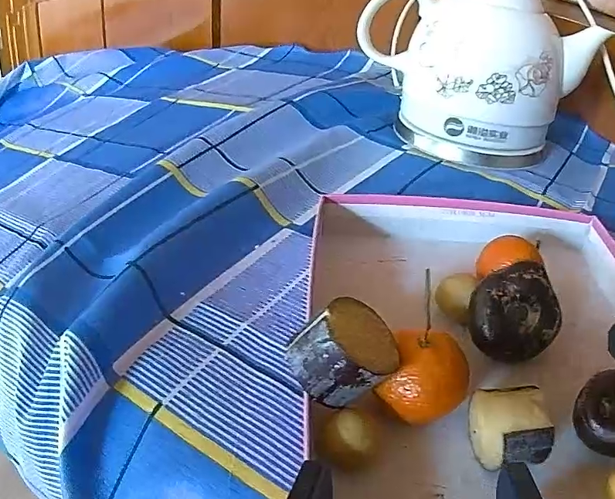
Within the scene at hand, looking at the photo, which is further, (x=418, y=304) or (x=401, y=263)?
(x=401, y=263)

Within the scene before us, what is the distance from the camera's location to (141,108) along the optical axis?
21.54 inches

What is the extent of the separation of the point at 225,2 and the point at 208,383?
73.1cm

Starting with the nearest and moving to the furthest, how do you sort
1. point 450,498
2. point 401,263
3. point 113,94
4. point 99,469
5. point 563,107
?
point 450,498
point 99,469
point 401,263
point 563,107
point 113,94

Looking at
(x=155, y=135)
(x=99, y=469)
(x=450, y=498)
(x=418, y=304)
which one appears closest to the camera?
(x=450, y=498)

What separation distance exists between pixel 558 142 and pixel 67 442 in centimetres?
53.3

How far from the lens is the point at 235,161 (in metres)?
0.395

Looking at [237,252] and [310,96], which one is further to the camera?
[310,96]

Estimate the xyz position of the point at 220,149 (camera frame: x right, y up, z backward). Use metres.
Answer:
(-0.076, 0.087, -0.400)

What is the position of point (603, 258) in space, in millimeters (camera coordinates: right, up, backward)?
(187, 1, -264)

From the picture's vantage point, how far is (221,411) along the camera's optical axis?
0.654 ft

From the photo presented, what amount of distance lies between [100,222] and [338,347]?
228 mm

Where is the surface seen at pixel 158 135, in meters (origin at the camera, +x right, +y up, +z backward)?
(-0.157, 0.122, -0.471)

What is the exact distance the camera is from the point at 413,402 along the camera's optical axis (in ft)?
0.574

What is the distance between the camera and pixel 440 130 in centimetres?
40.9

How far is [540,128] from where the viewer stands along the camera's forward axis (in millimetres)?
393

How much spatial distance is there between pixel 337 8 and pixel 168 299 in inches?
21.78

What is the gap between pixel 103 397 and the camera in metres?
0.210

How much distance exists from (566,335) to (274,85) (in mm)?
480

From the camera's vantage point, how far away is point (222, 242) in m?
0.291

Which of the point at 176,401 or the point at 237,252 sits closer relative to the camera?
the point at 176,401

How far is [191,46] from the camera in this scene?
83.1 cm

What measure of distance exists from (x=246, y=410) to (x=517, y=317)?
0.132 m
